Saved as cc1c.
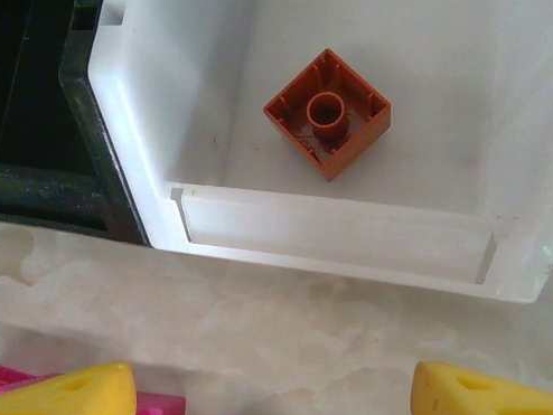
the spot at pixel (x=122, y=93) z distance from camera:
11.4 cm
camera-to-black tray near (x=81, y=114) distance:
12.1 cm
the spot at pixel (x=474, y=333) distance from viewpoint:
15.2 cm
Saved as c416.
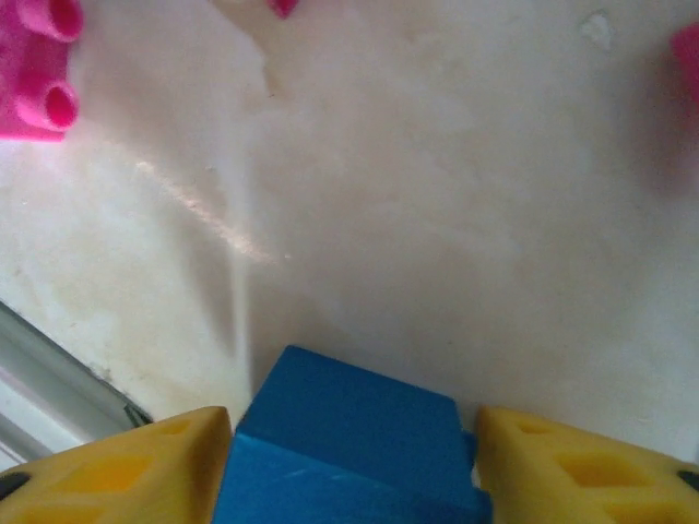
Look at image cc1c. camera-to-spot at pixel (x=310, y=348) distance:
16.4 cm
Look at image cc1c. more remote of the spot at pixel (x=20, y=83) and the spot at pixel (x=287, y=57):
the spot at pixel (x=20, y=83)
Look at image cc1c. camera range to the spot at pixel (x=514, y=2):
16.5 cm
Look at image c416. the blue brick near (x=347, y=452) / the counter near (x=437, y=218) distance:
4.5 cm
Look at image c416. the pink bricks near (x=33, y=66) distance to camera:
7.7 cm
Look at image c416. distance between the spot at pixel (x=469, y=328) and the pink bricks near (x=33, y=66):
9.5 cm
